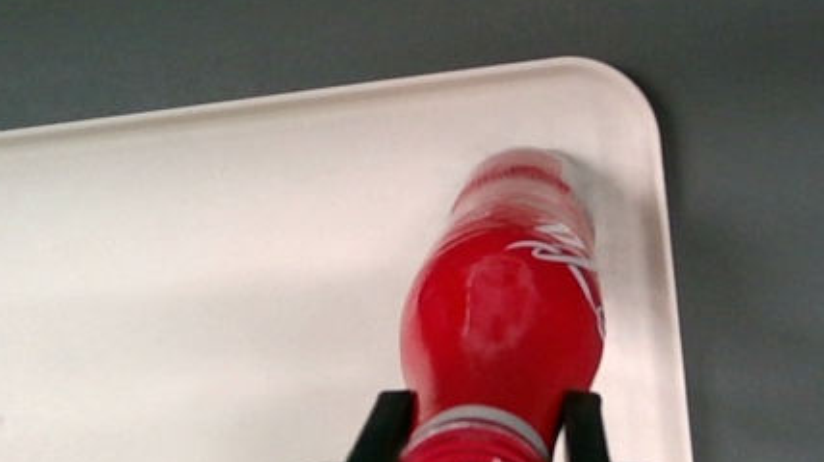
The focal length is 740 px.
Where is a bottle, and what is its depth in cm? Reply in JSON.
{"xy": [501, 324], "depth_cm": 15.3}
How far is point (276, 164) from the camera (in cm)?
31.2
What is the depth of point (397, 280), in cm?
30.8
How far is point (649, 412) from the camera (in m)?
0.30
